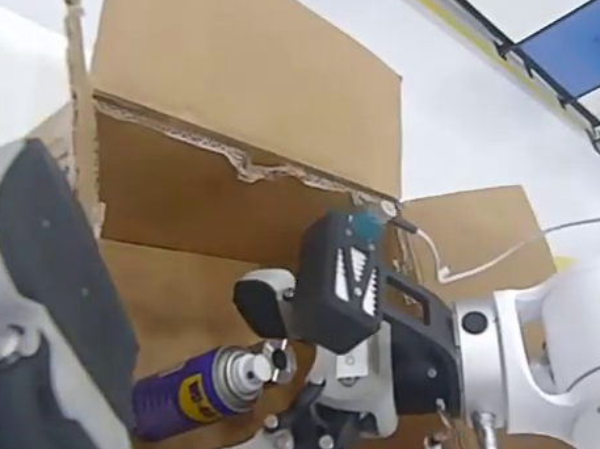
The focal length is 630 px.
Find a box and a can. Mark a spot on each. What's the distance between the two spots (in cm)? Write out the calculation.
Box: pixel (219, 120), depth ≈ 39.8 cm
Can: pixel (225, 380), depth ≈ 38.5 cm
Difference across the image ≈ 16.1 cm
Depth difference = 39.8 − 38.5 = 1.3 cm
Total distance = √(difference across the image² + depth difference²) = √(16.1² + 1.3²) = 16.2 cm
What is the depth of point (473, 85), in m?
3.435
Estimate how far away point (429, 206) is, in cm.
55.6
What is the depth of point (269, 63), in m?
0.444
